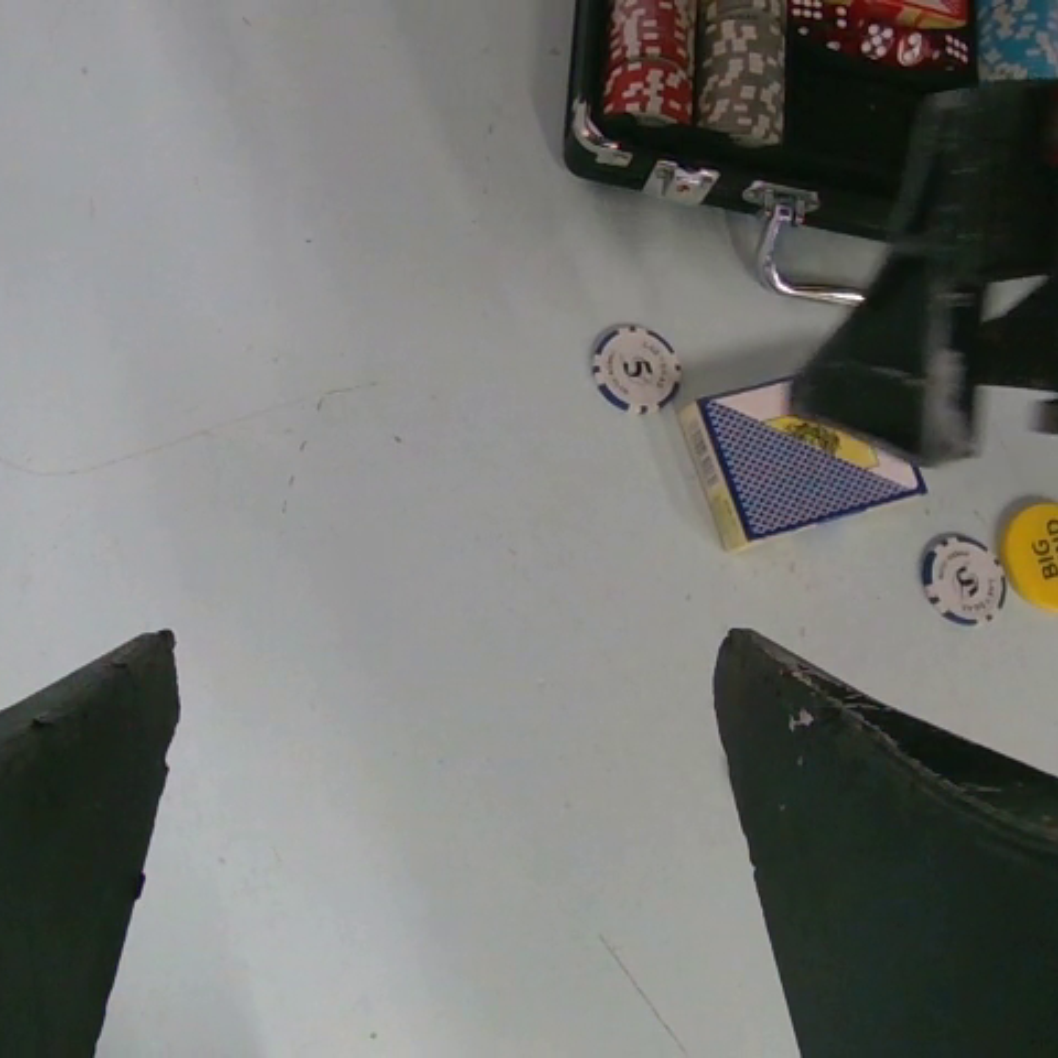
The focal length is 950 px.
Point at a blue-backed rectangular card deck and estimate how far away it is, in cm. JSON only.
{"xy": [792, 474], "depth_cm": 39.7}
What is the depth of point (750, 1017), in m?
0.365
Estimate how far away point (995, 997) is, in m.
0.072
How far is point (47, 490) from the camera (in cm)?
36.4
